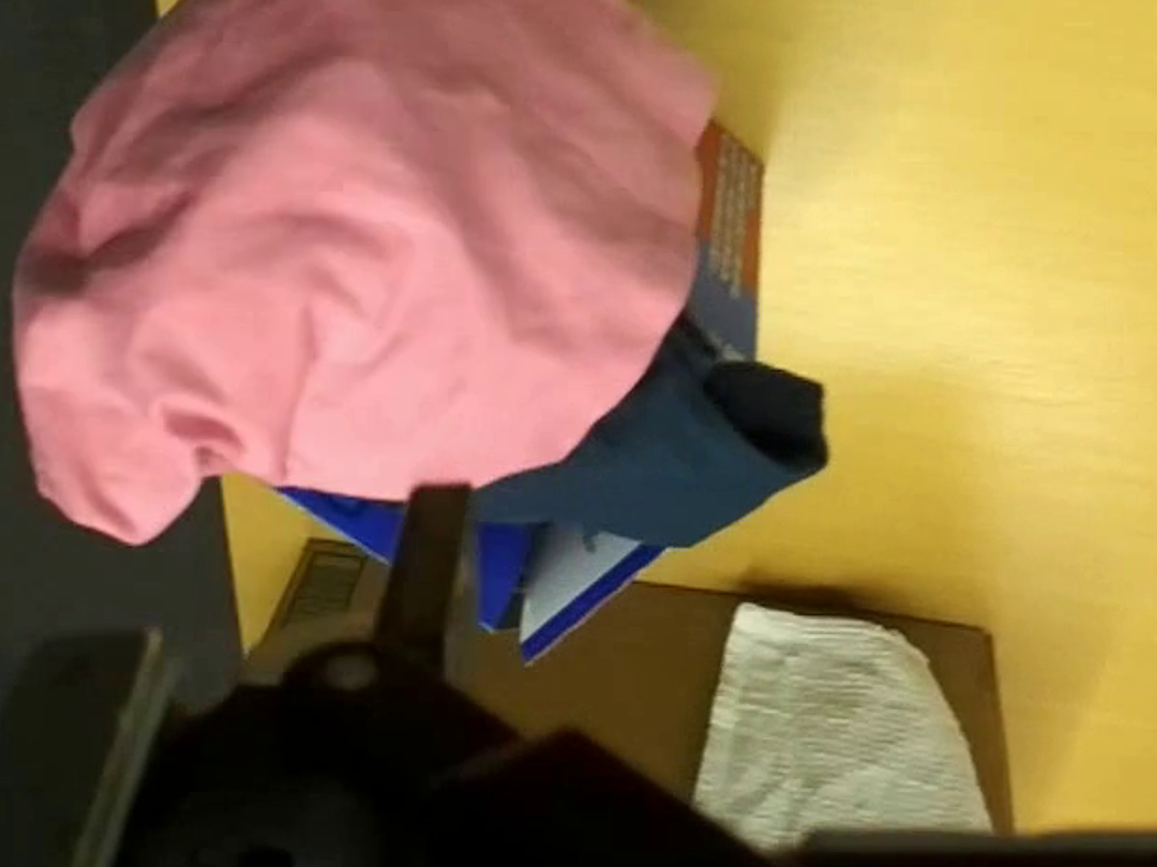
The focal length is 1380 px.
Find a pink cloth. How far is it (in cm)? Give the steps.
Pixel: (359, 252)
Opposite edges: (135, 47), (582, 436)
Size in pixels = √((582 − 135)² + (436 − 47)²) = 593 px
Actual size ≈ 18.0 cm
Depth = focal length × actual size / size in pixels = 1380 × 18.0 / 593 = 41.9 cm
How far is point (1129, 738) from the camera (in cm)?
93.4
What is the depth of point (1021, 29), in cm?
63.0
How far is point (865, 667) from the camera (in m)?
0.839
